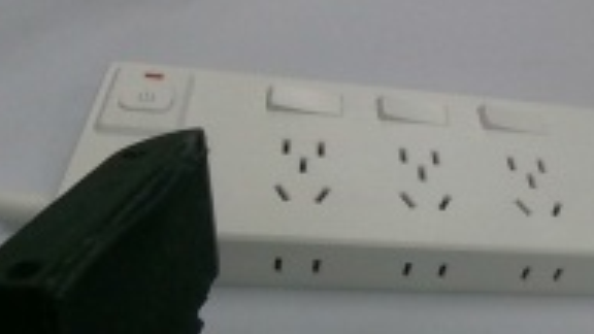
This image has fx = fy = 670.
**Estimate depth: the power strip at [394, 171]. No need to be exact. Tell me briefly.**
It's about 25 cm away.

**Could you estimate how far the surface at [224, 214] is from the camera? No need to be exact. Tell me briefly.**
Maybe 23 cm.

**The surface at [332, 211] and the surface at [26, 54]: which of them is farther from the lens? Tell me briefly.**
Probably the surface at [26, 54].

**farther from camera: the surface at [10, 26] or the surface at [338, 97]? Tell me briefly.**
The more distant is the surface at [10, 26].

**I wonder if the surface at [125, 125] is further away from the camera than the surface at [419, 72].**
no

**Say how far the surface at [224, 214] is from the power strip at [394, 171]. No need to be exact. Tell me briefly.**
Approximately 6 cm.

